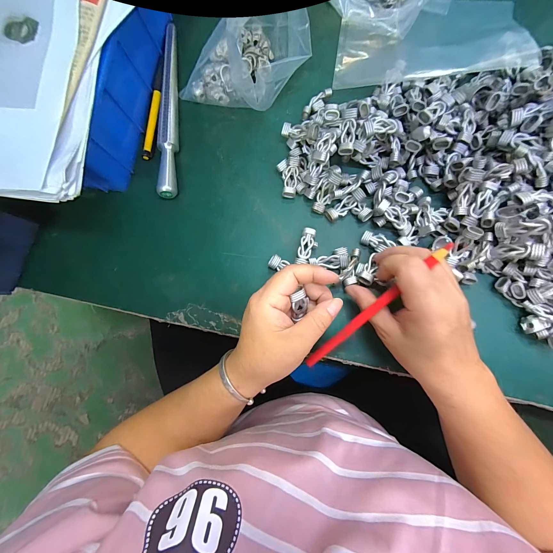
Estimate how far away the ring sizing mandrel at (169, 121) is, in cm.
31.3
